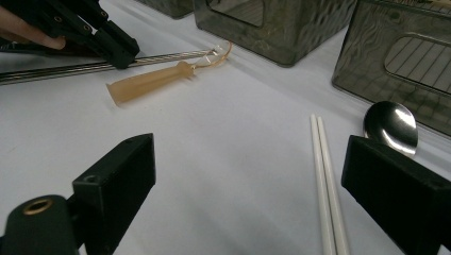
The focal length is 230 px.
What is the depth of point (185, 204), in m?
0.146
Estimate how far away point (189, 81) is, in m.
0.228
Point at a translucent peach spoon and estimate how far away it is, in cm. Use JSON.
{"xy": [132, 87], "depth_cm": 20.8}
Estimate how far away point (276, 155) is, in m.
0.166
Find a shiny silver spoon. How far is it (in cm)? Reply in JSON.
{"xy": [388, 121], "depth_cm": 16.1}
